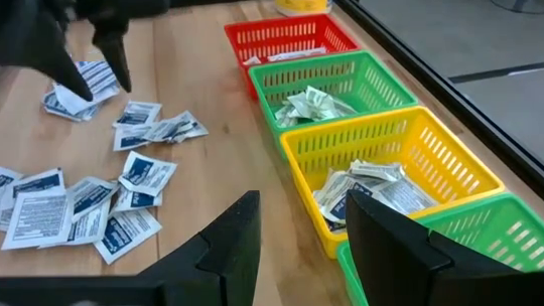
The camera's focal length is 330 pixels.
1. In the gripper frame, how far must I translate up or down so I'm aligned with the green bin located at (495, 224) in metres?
down: 0.090
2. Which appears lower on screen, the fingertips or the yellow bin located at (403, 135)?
the fingertips
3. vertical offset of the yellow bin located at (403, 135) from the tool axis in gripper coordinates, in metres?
down: 0.046
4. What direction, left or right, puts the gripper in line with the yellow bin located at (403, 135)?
right
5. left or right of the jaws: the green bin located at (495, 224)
right
